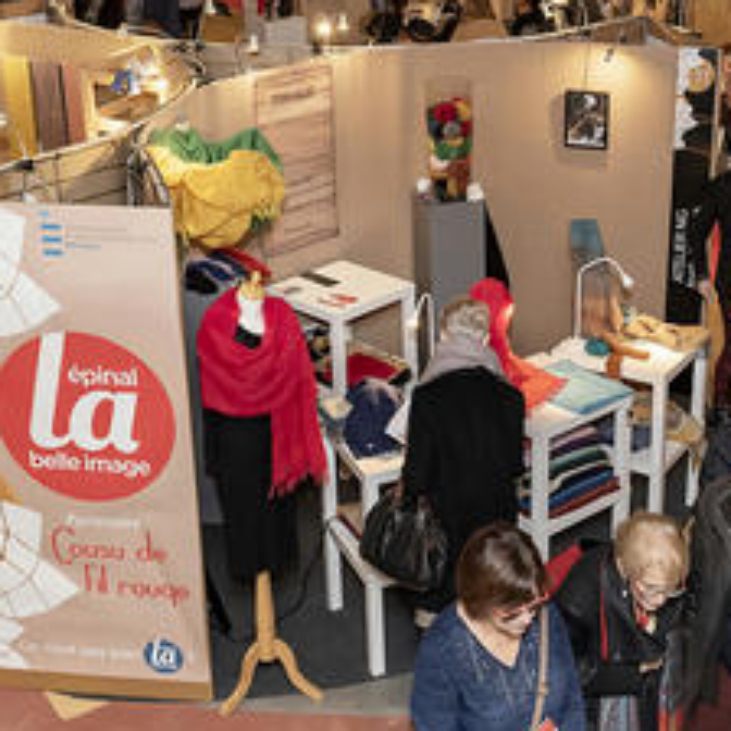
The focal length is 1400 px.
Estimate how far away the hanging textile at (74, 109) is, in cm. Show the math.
Opposite edges: (72, 64), (76, 142)
Real span ≈ 35.6 cm
Span in the image = √((76 - 72)² + (142 - 64)²) = 78 px
Depth = focal length × real span / span in the image = 1400 × 35.6 / 78 = 639.0 cm
